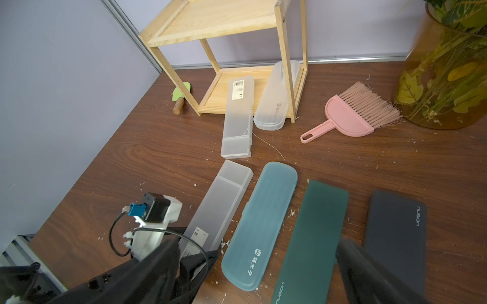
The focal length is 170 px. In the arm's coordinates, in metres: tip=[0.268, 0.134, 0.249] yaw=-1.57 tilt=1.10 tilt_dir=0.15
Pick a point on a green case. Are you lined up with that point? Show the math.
Green case: at (307, 270)
Where the gripper would land if it went straight down: (293, 271)
Gap right in the picture ~ 0.021 m
Gap up in the picture ~ 0.001 m
Picture right, in the arm's axes = (cos(yaw), sin(yaw)) = (cos(-1.57), sin(-1.57)) = (0.001, -1.000)
Picture up, in the arm's axes = (-sin(yaw), cos(yaw)) = (1.000, 0.001)
Move = gap right * picture right + gap up * picture up = 0.021 * (0.001, -1.000) + 0.001 * (1.000, 0.001) = (0.001, -0.021) m
Goal = tip + move = (0.268, 0.134) + (0.001, -0.021) = (0.269, 0.113) m
Length of the move = sqrt(0.001**2 + (-0.021)**2) = 0.021 m
Lined up (within 0.02 m)? 0.021 >= 0.02, so no
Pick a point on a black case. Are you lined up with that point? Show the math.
Black case: at (394, 242)
Where the gripper would land if it went straight down: (293, 271)
Gap right in the picture ~ 0.148 m
Gap up in the picture ~ 0.032 m
Picture right, in the arm's axes = (cos(yaw), sin(yaw)) = (cos(-1.57), sin(-1.57)) = (0.001, -1.000)
Picture up, in the arm's axes = (-sin(yaw), cos(yaw)) = (1.000, 0.001)
Move = gap right * picture right + gap up * picture up = 0.148 * (0.001, -1.000) + 0.032 * (1.000, 0.001) = (0.032, -0.148) m
Goal = tip + move = (0.268, 0.134) + (0.032, -0.148) = (0.300, -0.014) m
Length of the move = sqrt(0.032**2 + (-0.148)**2) = 0.151 m
Lined up (within 0.02 m)? 0.151 >= 0.02, so no
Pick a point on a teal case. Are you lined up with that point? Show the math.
Teal case: at (247, 254)
Where the gripper would land if it went straight down: (293, 271)
Gap right in the picture ~ -0.075 m
Gap up in the picture ~ 0.023 m
Picture right, in the arm's axes = (cos(yaw), sin(yaw)) = (cos(-1.57), sin(-1.57)) = (0.001, -1.000)
Picture up, in the arm's axes = (-sin(yaw), cos(yaw)) = (1.000, 0.001)
Move = gap right * picture right + gap up * picture up = -0.075 * (0.001, -1.000) + 0.023 * (1.000, 0.001) = (0.023, 0.075) m
Goal = tip + move = (0.268, 0.134) + (0.023, 0.075) = (0.291, 0.209) m
Length of the move = sqrt(0.023**2 + 0.075**2) = 0.078 m
Lined up (within 0.02 m)? 0.078 >= 0.02, so no
